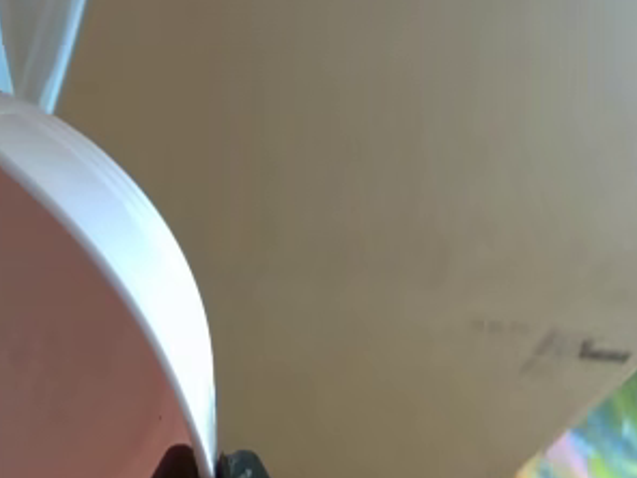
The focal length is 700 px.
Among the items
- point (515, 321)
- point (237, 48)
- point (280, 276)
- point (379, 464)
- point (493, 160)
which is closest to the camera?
point (237, 48)

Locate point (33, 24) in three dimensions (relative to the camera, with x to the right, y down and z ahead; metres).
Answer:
(-0.141, -0.106, 0.327)

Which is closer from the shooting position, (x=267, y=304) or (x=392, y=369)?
(x=267, y=304)

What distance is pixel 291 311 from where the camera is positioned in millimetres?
881

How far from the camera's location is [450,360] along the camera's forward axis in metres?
0.982

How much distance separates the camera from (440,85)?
0.611 metres

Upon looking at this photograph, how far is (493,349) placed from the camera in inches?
37.68

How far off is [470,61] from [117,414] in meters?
0.523

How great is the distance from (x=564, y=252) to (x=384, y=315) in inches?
8.62

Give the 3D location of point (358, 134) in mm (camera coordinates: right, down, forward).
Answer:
(34, -96, 652)

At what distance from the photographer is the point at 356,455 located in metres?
1.240

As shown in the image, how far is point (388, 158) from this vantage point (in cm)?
67.6

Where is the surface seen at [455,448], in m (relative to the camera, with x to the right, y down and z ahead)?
(0.220, 0.348, 1.213)

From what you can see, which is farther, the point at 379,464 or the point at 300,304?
the point at 379,464

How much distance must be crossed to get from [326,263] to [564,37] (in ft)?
1.134

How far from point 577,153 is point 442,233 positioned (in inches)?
6.12

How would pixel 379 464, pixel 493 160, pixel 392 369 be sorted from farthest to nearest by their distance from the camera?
pixel 379 464
pixel 392 369
pixel 493 160

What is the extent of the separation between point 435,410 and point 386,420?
0.081 m

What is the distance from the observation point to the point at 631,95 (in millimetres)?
629

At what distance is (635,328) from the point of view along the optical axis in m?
0.922

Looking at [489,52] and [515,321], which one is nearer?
[489,52]

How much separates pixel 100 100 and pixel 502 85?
13.72 inches

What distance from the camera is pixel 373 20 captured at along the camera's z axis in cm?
55.8
